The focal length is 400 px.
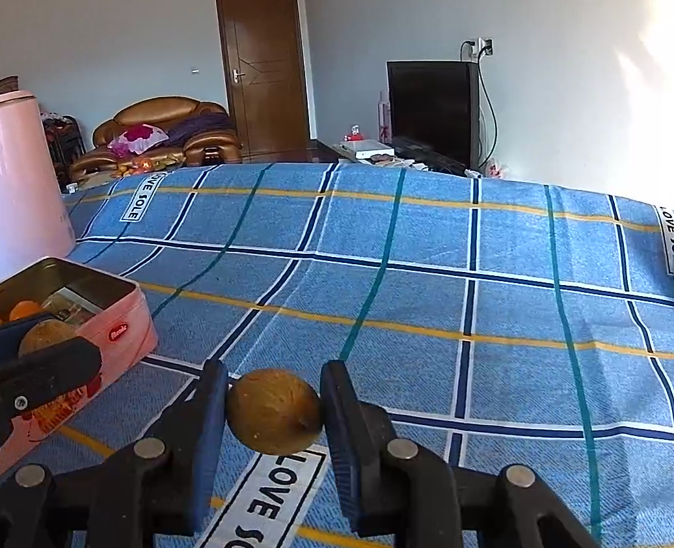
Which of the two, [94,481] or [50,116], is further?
[50,116]

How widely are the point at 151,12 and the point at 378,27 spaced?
255.4cm

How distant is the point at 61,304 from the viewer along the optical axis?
29.6 cm

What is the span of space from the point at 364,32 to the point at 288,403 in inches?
117.65

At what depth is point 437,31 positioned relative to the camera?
169.3 centimetres

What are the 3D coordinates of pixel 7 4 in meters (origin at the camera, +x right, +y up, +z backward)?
(-3.382, 2.974, -2.430)

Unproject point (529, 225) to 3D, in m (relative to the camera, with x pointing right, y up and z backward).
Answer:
(0.182, 0.044, -0.344)

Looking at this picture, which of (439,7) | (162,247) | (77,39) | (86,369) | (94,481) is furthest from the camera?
(77,39)

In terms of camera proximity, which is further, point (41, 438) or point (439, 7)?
point (439, 7)

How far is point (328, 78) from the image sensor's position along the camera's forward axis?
352.2cm

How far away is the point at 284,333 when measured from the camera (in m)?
0.273

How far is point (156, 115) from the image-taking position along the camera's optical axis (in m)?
3.299

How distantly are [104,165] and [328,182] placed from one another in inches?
126.91

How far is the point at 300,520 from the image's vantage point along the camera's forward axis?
0.152m

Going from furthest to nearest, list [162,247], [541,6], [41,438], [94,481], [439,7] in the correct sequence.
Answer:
[439,7]
[541,6]
[162,247]
[41,438]
[94,481]

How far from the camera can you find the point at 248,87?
3.914 m

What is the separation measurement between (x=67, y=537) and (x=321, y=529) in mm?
120

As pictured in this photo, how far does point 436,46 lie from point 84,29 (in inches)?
140.59

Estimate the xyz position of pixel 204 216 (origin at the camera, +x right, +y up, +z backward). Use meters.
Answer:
(-0.144, 0.063, -0.417)

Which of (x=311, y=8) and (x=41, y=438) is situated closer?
(x=41, y=438)

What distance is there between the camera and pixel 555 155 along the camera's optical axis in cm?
122.5

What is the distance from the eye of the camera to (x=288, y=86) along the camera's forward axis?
13.308 ft
